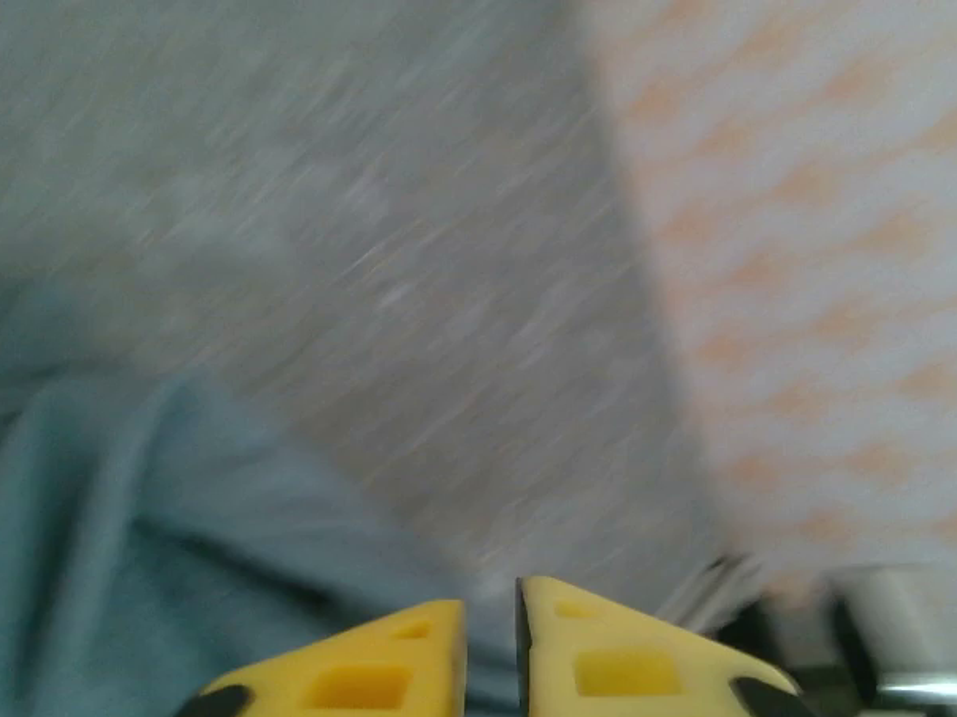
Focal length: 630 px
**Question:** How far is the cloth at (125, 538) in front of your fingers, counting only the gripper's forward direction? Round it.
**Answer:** 0.14 m.

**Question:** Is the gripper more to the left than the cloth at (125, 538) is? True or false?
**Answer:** False.

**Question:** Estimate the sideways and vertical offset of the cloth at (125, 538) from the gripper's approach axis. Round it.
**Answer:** Left 0.15 m / down 0.10 m.

